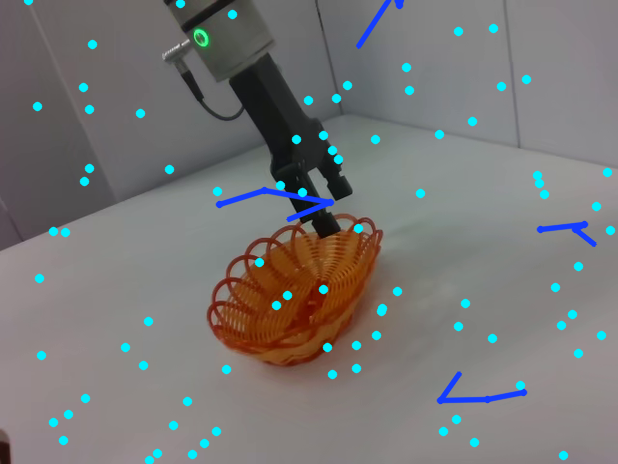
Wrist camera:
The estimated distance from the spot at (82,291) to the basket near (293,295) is 26.9 centimetres.
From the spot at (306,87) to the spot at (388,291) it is 57.9 centimetres.
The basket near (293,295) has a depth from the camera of 48.3 centimetres.
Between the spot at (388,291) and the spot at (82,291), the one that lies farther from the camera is the spot at (82,291).
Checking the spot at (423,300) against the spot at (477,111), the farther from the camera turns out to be the spot at (477,111).
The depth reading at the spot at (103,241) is 74.4 centimetres.
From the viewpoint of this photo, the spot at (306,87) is 97.1 centimetres away.
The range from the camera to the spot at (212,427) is 38.4 centimetres.
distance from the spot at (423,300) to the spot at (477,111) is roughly 34.5 centimetres
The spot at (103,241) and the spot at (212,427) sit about 42.8 centimetres from each other.
